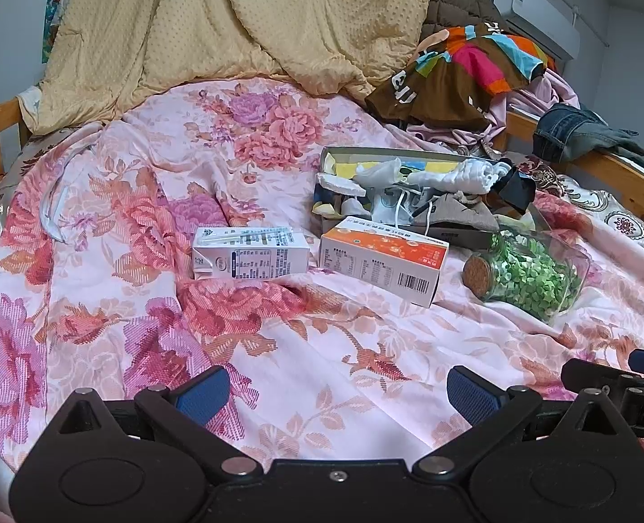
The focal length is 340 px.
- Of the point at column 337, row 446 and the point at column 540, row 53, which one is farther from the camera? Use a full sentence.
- Given the point at column 540, row 53 and the point at column 337, row 446, the farther one from the lens is the point at column 540, row 53.
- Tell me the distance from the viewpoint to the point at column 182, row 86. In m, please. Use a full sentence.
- The camera sees the point at column 182, row 86 at a depth of 0.713 metres.
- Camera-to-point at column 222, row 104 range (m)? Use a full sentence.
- The point at column 222, row 104 sits 0.716 metres from the camera.
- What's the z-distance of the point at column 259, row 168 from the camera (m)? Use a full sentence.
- The estimated depth of the point at column 259, row 168 from the camera is 0.617 metres.
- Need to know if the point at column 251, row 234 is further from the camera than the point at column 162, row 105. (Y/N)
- N.
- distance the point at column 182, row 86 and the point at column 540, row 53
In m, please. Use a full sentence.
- The point at column 182, row 86 and the point at column 540, row 53 sit about 1.000 metres from each other.
